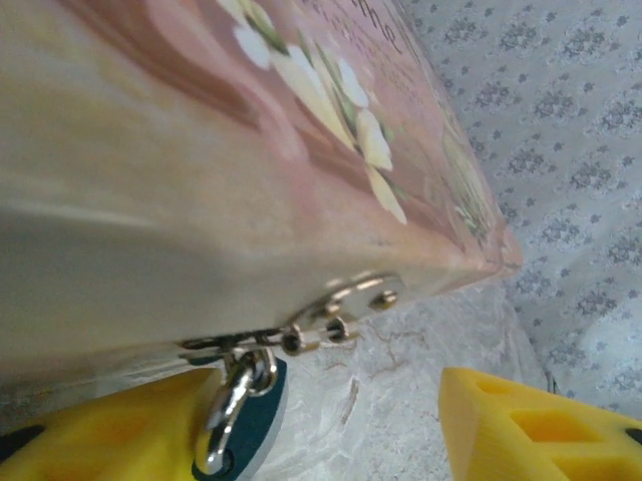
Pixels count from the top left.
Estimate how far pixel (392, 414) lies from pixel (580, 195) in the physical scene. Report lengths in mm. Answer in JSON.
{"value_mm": 521}
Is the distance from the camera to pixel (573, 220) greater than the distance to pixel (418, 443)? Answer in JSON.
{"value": true}
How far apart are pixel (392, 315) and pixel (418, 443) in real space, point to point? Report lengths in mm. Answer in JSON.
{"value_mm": 70}
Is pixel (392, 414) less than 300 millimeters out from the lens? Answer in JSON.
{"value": true}
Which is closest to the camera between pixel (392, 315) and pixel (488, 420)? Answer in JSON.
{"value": "pixel (488, 420)"}
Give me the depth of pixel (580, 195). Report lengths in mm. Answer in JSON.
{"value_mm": 563}
